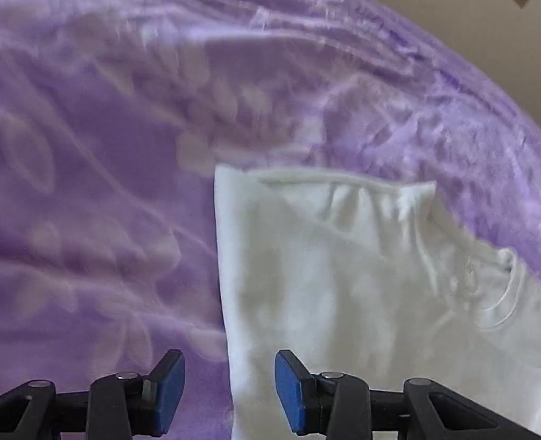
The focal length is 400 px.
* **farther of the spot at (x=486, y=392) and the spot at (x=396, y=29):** The spot at (x=396, y=29).
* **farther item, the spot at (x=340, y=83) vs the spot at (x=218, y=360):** The spot at (x=340, y=83).
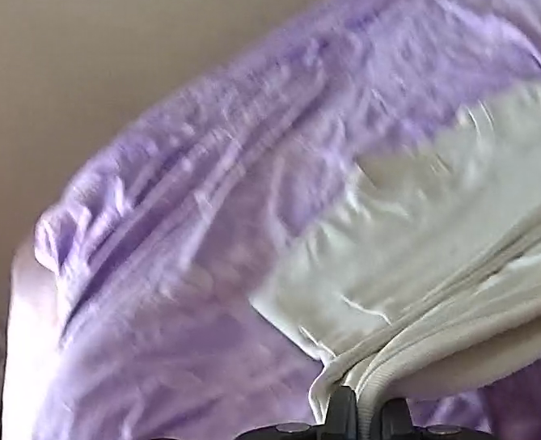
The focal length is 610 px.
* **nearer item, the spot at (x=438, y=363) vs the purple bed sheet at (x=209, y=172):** The spot at (x=438, y=363).
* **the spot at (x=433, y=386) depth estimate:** 14.8 cm.
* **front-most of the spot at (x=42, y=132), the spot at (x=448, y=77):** The spot at (x=448, y=77).
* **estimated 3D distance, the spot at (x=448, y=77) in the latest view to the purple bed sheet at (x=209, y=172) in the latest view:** 37.9 cm.
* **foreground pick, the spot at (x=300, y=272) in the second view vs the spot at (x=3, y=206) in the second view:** The spot at (x=300, y=272) in the second view.
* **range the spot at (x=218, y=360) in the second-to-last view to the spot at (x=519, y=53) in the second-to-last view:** 203.8 cm.
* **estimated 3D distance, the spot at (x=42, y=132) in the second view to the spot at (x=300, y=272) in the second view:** 156.6 cm.
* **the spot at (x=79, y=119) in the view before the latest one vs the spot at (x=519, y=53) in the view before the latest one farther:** The spot at (x=519, y=53) in the view before the latest one.
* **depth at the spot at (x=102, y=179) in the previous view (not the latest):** 20.7 cm.
